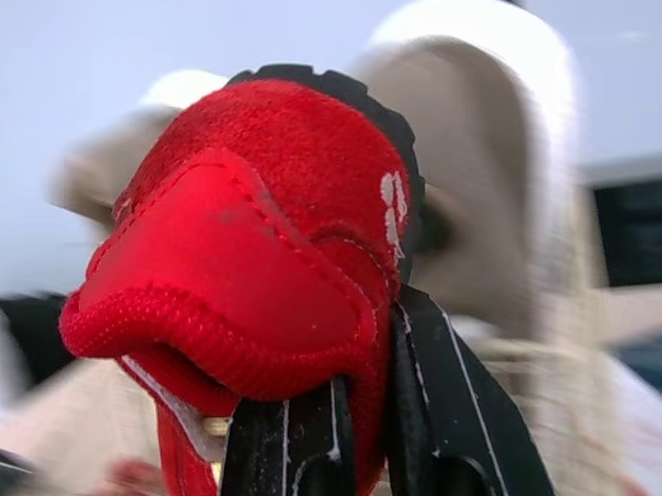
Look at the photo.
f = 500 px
- What's the depth to the spot at pixel (x=257, y=241), in meters? Roughly is fine.
- 0.06 m
- If you stretched a string from the spot at pixel (x=352, y=199) straight to the spot at pixel (x=260, y=366), how long would it be, in meters? Roughly is fine.
- 0.03 m
- Range to the spot at pixel (x=352, y=199), in meters? Roughly is fine.
- 0.08 m
- Please tell me the depth of the spot at pixel (x=205, y=242) as seen from the camera. Give it in meters. Roughly is fine.
- 0.06 m
- Can you estimate how far the spot at pixel (x=433, y=363) is from the spot at pixel (x=257, y=241), in meters? Roughly is fine.
- 0.03 m
- Is the spot at pixel (x=203, y=242) at less than 0.03 m from the camera?
- nope
